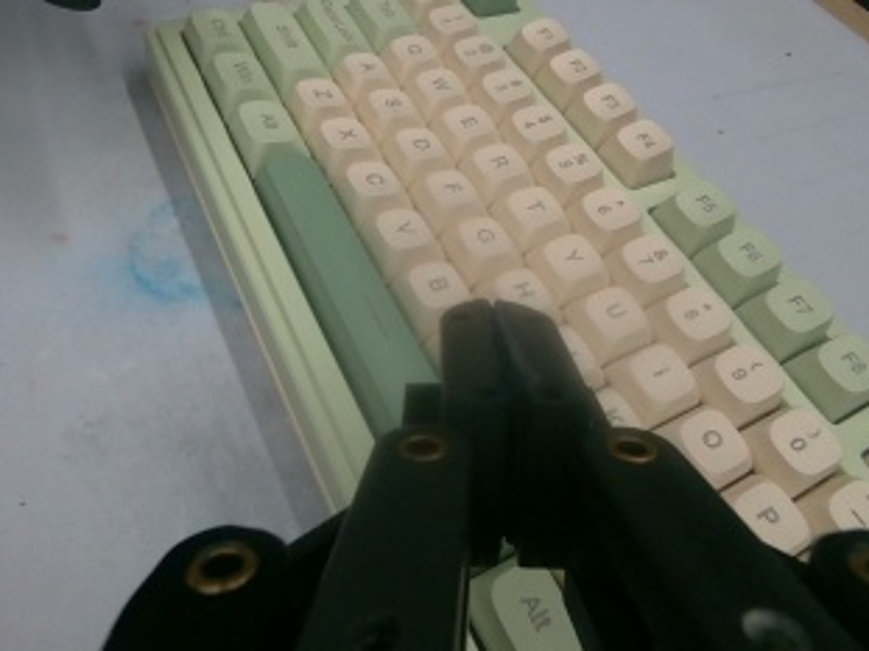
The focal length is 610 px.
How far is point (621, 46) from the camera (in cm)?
29.4
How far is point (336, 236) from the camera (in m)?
0.15
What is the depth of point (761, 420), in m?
0.14
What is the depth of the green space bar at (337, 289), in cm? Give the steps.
Actual span ≈ 1.7 cm
Endpoints: (310, 303), (375, 271)
Span in pixels = √((375 − 310)² + (303 − 271)²) = 72 px
Depth = focal length × actual span / span in pixels = 610 × 1.7 / 72 = 14.4 cm
